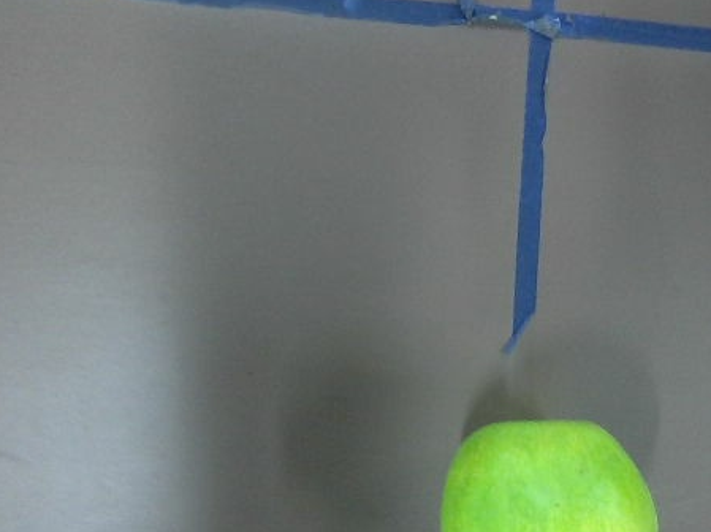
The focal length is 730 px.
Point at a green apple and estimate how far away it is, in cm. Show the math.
Location: (548, 510)
Endpoints: (442, 520), (656, 520)
Size in pixels = 656 - 442 = 214 px
Real size ~ 7.9 cm
Distance from the camera = focal length * real size / size in pixels = 730 * 7.9 / 214 = 26.9 cm
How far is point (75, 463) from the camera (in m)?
0.29
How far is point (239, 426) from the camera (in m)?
0.30
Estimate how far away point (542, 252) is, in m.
0.31
